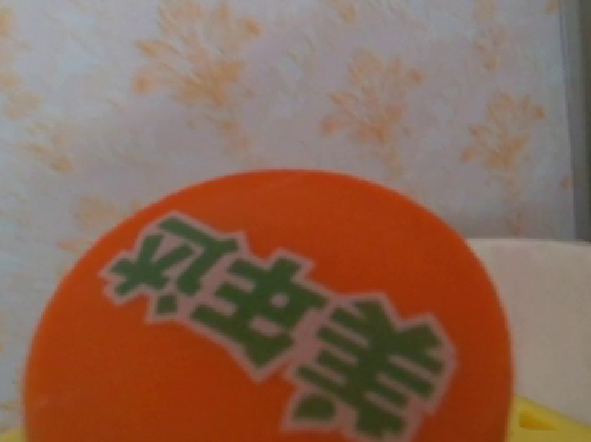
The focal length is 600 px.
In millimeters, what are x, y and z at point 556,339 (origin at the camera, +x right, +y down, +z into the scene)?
(123, 56, 284)

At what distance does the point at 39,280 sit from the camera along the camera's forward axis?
0.27 meters

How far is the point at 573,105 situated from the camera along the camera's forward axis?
349 mm

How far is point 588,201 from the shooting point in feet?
1.26

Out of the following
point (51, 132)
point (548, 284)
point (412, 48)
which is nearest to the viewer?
point (51, 132)

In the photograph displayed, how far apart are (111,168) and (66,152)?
0.065 ft

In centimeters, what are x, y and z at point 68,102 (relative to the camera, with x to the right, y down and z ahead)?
(-9.2, -4.8, 24.0)

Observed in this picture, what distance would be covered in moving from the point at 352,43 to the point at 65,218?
0.15 meters

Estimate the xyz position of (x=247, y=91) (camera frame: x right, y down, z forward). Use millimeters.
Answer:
(-22, -59, 270)

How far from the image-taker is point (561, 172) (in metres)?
0.38

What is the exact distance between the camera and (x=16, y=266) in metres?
0.26

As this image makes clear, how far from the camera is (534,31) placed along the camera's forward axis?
319 millimetres

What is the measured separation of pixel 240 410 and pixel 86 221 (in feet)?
0.75

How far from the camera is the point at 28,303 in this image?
0.899ft

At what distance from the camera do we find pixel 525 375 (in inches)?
12.07

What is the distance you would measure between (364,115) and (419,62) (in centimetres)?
3.9

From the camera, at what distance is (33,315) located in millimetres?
278

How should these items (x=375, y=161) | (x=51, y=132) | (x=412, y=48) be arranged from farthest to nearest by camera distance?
(x=375, y=161) → (x=412, y=48) → (x=51, y=132)

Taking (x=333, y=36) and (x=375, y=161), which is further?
(x=375, y=161)

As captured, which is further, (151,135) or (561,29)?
(561,29)

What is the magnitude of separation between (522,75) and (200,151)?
0.19 metres

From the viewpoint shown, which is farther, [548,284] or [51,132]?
[548,284]

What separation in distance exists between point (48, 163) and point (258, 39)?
0.340 feet
